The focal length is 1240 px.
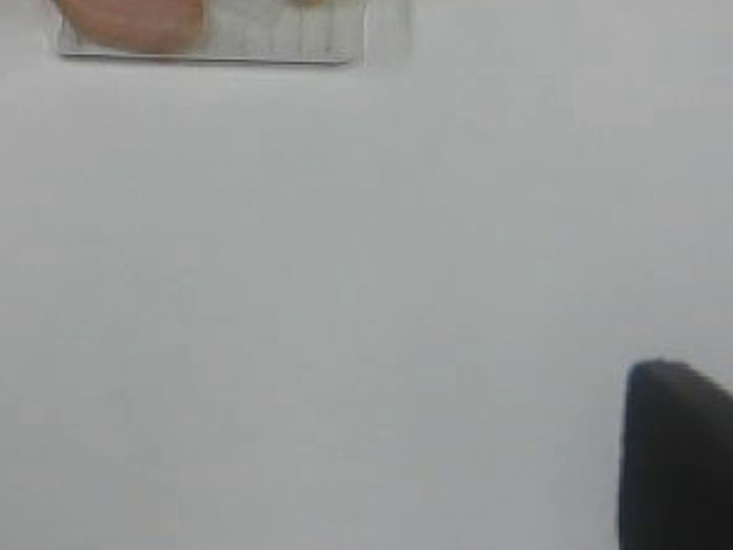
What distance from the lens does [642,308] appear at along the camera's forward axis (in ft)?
1.364

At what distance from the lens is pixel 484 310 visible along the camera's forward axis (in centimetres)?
41.3

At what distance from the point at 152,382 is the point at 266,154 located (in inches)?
3.90

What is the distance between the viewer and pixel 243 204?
1.422 feet

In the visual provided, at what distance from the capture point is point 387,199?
0.437 metres

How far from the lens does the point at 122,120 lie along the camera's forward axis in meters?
0.453

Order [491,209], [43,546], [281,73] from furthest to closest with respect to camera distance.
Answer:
[281,73]
[491,209]
[43,546]

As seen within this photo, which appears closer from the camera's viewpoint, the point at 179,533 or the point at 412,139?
the point at 179,533

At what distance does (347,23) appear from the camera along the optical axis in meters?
0.456

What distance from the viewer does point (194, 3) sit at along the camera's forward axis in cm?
44.4

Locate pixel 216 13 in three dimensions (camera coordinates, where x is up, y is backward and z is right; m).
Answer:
(0.097, -0.451, -0.055)

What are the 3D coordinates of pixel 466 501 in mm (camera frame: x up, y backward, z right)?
(-65, -376, 29)

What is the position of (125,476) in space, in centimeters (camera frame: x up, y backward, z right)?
(-6.0, -37.6, -7.3)

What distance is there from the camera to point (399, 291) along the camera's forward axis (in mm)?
416

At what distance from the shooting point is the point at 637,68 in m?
0.474

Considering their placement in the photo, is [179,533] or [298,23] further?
[298,23]

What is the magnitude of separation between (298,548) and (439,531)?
0.041m

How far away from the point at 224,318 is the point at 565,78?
0.164 m

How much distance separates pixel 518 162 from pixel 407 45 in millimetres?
69

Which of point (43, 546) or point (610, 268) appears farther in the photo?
point (610, 268)

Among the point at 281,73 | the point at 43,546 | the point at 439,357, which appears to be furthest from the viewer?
the point at 281,73

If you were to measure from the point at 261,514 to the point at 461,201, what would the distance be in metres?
0.133

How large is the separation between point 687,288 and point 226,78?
7.16 inches
